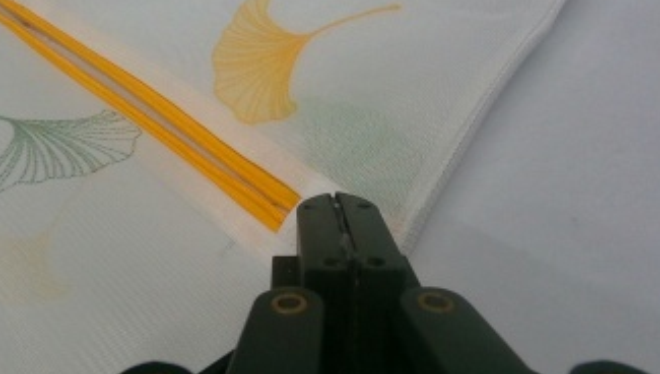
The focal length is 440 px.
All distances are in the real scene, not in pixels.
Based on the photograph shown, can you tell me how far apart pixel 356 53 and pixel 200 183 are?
59 millimetres

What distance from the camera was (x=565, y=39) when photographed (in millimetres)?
117

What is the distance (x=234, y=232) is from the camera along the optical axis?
106 millimetres

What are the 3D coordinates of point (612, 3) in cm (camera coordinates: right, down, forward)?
(7.0, -4.6, 11.8)

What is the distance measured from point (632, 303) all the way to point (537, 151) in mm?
37

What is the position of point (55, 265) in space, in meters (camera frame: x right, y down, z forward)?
(-0.079, 0.022, 0.120)

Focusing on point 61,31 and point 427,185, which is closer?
point 427,185

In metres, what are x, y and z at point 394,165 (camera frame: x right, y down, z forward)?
(0.015, -0.005, 0.106)

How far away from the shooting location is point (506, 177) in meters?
0.106

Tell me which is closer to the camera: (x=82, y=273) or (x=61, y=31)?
(x=82, y=273)

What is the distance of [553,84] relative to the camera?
0.113m

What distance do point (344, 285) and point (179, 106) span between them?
0.313ft

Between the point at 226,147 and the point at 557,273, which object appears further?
the point at 226,147

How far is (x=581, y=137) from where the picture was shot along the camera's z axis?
106 mm

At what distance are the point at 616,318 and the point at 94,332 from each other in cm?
11.5

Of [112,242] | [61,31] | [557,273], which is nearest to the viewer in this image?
[557,273]

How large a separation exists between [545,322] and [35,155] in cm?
16.1

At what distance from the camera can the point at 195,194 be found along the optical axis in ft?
0.381

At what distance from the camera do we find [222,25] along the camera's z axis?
0.500 ft

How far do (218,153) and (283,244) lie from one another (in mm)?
36

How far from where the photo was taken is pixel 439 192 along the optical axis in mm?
108

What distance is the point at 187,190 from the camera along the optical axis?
118mm

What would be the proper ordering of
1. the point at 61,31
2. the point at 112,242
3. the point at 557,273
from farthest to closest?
the point at 61,31 > the point at 112,242 > the point at 557,273
